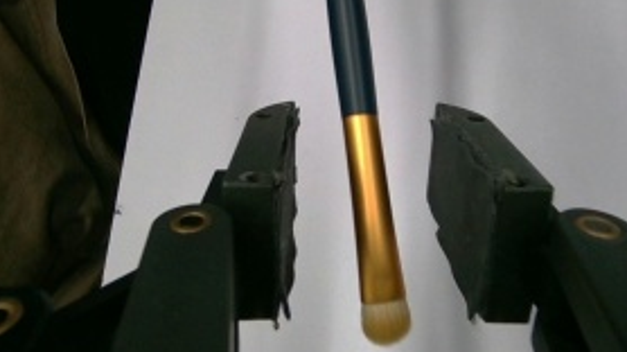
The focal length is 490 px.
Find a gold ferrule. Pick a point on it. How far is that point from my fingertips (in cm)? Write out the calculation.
Where the fingertips would meet: at (354, 134), depth ≈ 11.2 cm
Gold ferrule: at (380, 269), depth ≈ 7.8 cm
Ahead = object depth − fingertip depth = 7.8 − 11.2 = -3.4 cm
Right of the fingertips ≈ 0.1 cm
Down from the fingertips ≈ 2.0 cm
Total distance = √(ahead² + right² + down²) = √((-3.4)² + 0.1² + 2.0²) = 3.9 cm
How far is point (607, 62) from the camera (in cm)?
18.8
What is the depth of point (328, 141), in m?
0.191
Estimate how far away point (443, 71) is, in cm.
19.5
